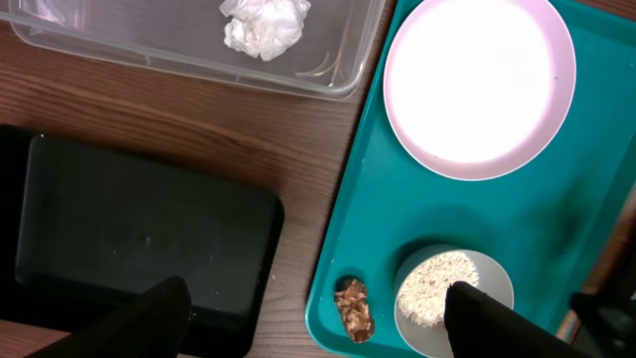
1. How far from the tips of my gripper is the teal tray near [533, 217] in inches? Number only.
13.9
2. How far from the tips of my gripper is the white tissue in inches? Number only.
9.6
